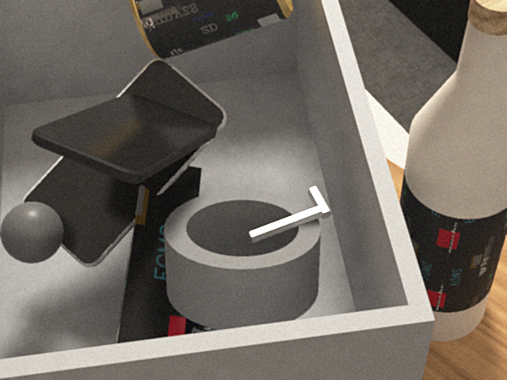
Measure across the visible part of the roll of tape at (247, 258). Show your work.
True size ≈ 10.2 cm
Endpoints: (165, 263), (319, 255)
Size in the image = √((319 − 165)² + (263 − 255)²) = 154 px
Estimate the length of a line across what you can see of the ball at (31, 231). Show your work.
True size ≈ 4.4 cm
Endpoints: (31, 202), (31, 263)
Size in the image = 263 − 202 = 61 px
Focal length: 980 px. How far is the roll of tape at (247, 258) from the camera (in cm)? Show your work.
Depth = focal length × true size / size in the image = 980 × 10.2 / 154 = 64.9 cm
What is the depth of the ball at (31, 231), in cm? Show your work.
Depth = focal length × true size / size in the image = 980 × 4.4 / 61 = 70.7 cm
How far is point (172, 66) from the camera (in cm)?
75.4
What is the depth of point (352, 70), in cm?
68.9
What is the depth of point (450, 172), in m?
0.601
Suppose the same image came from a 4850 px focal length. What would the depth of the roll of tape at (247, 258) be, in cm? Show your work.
Depth = focal length × true size / size in the image = 4850 × 10.2 / 154 = 321.2 cm
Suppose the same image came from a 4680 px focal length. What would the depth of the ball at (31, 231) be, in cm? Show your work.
Depth = focal length × true size / size in the image = 4680 × 4.4 / 61 = 337.6 cm
